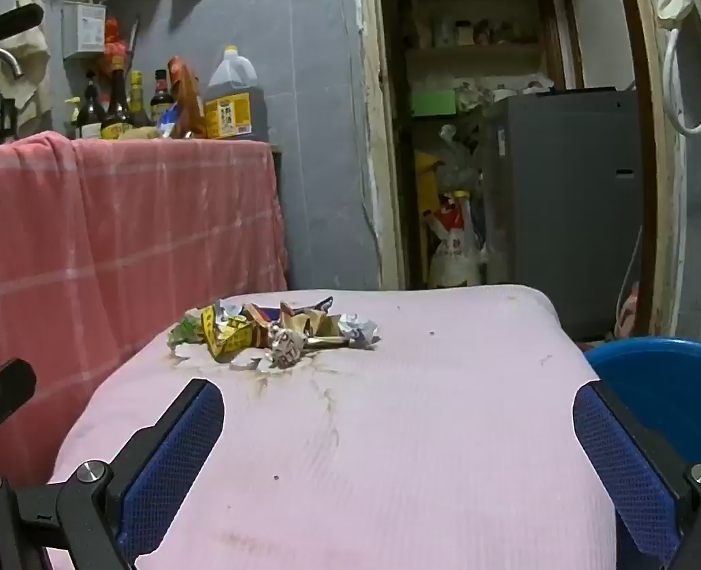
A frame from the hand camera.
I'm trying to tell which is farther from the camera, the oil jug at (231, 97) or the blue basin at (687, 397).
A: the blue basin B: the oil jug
B
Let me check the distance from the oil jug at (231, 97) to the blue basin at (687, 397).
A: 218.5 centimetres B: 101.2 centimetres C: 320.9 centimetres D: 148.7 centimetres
B
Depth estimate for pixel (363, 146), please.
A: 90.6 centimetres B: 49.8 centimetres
A
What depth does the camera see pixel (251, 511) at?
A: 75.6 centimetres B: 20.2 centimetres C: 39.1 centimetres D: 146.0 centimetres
B
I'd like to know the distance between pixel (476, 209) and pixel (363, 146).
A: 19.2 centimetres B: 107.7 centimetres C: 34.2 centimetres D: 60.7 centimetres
B
